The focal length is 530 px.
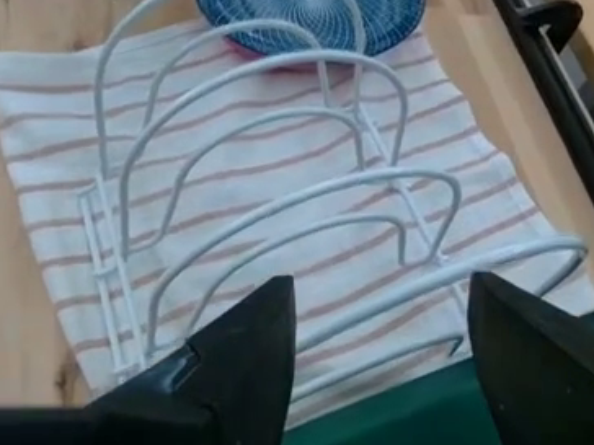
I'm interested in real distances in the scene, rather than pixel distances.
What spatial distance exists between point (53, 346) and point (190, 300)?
9.3cm

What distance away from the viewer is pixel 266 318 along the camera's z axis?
0.084 metres

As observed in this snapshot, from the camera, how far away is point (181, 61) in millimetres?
485

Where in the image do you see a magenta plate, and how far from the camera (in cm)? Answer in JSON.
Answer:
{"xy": [257, 44], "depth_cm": 48.6}

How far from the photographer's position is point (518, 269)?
415mm

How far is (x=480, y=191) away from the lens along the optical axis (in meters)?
0.445

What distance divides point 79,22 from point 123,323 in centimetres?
30.3

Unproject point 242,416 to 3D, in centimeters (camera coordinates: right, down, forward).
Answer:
(-0.7, 2.5, 6.9)

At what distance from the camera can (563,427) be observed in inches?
2.70

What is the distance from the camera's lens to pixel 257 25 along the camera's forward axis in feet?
1.554

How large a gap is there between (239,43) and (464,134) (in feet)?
0.727

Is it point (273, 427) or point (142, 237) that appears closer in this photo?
point (273, 427)

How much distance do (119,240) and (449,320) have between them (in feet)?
0.816

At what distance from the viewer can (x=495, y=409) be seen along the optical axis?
0.092 metres

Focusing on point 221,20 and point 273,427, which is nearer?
point 273,427

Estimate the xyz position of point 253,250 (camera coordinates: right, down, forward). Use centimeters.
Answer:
(-3.1, 2.0, 39.2)

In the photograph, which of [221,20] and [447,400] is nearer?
[447,400]

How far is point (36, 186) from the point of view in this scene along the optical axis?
414 millimetres
